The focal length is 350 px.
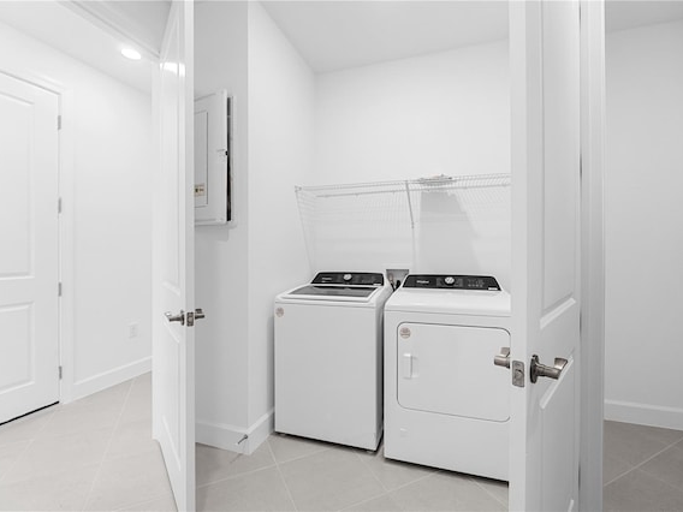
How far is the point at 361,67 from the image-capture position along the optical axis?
105 inches

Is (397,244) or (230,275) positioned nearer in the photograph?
(230,275)

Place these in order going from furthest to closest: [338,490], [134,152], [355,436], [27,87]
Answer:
[134,152], [27,87], [355,436], [338,490]

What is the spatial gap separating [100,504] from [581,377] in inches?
79.0

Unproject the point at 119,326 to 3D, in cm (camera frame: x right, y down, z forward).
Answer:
(-184, 58, 293)

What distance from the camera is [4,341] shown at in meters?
2.22

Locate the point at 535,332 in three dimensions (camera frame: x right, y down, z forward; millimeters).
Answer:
(413, 162, 748)

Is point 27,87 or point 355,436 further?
point 27,87

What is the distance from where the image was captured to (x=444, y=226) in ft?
8.06

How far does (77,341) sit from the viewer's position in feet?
8.55

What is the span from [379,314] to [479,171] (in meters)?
1.23

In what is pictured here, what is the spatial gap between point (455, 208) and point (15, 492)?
277 centimetres

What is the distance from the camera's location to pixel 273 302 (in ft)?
7.09

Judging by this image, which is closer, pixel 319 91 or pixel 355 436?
pixel 355 436

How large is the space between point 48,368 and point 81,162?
1490 millimetres

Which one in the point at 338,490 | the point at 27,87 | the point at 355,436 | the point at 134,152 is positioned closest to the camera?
the point at 338,490

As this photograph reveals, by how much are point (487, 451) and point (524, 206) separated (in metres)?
1.43

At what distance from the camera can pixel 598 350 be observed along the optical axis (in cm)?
124

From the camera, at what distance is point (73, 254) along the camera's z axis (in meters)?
2.60

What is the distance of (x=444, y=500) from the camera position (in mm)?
1552

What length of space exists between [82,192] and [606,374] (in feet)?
12.7

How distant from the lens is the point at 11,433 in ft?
6.85

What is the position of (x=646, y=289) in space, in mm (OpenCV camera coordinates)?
(1898, 205, 2189)
